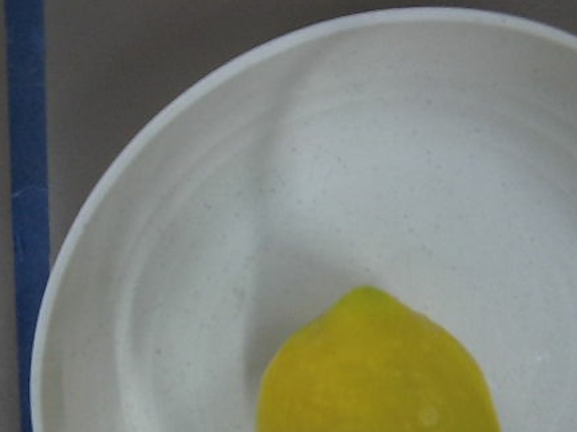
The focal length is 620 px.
What's the depth of the surface at column 422, row 145 in this frame (cm)? A rough figure will do. Just the number.
18
Report the depth value at the surface at column 109, row 393. (in cm) A rough figure will do. Just the number.
17
Give the depth of the surface at column 237, row 313 relative to the camera. (in cm) A rough figure will do. Just the number.
18
Is the surface at column 481, row 340 in excess of 14 centimeters from the lens? (yes/no)
yes
